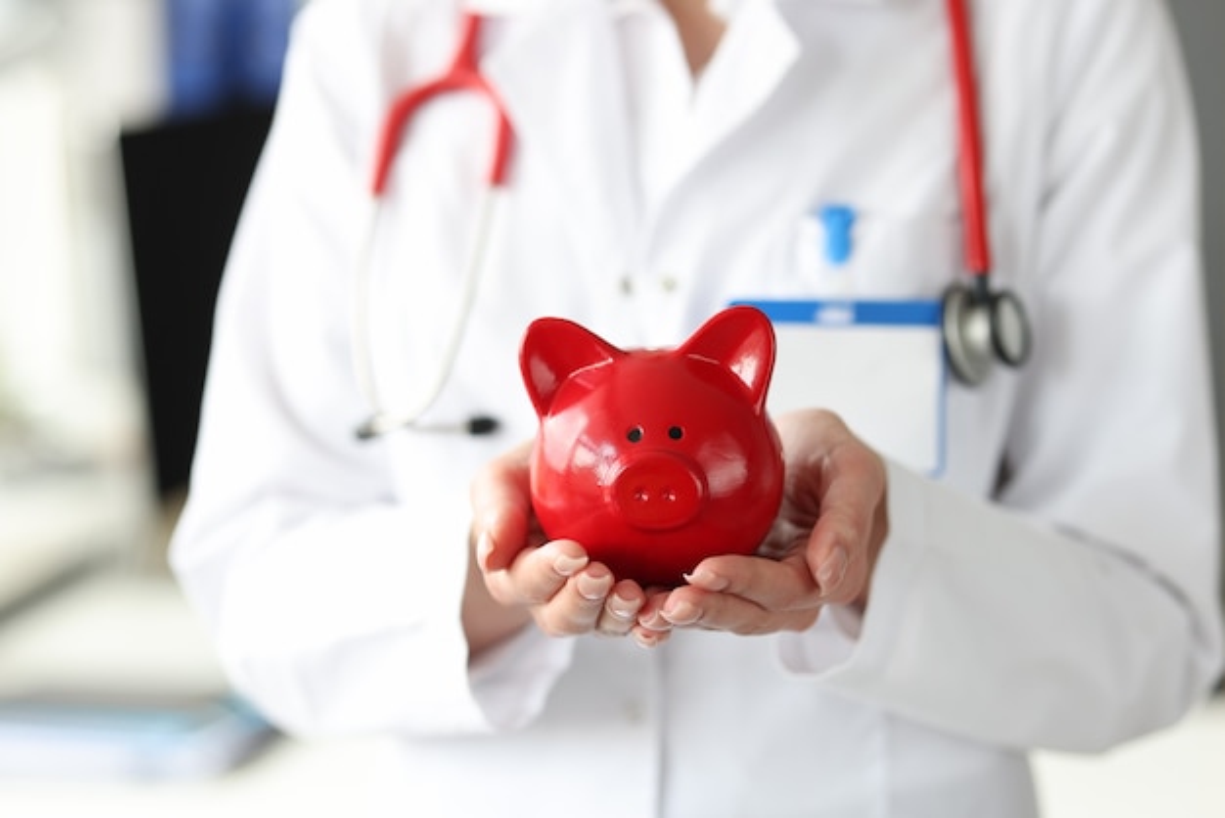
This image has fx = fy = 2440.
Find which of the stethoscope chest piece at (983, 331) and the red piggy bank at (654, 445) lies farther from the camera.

the stethoscope chest piece

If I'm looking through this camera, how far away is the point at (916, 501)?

around 1083 millimeters

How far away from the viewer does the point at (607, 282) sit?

around 1173 millimeters

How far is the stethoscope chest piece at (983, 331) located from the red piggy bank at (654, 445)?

around 269 millimeters

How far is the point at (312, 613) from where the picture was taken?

around 1176 millimeters

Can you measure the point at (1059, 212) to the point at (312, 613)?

around 409 millimeters

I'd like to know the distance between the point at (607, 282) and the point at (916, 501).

around 193 millimeters

